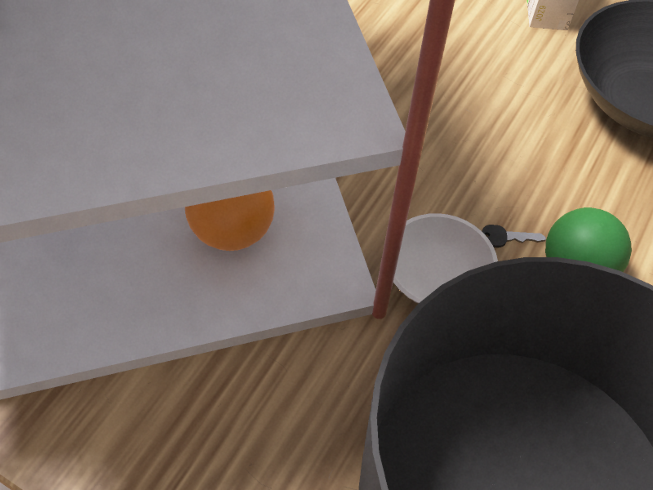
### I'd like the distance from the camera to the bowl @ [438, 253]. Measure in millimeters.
553 mm.

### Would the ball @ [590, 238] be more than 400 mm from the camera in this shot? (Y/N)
Y.

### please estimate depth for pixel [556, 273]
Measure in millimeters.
429 mm.

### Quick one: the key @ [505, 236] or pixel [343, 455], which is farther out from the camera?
The key @ [505, 236].

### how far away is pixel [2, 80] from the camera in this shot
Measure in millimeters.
398 mm.

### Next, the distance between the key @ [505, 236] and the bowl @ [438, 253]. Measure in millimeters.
54 mm.

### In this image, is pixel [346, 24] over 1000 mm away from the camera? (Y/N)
N.

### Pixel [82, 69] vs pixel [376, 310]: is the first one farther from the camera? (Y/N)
N.

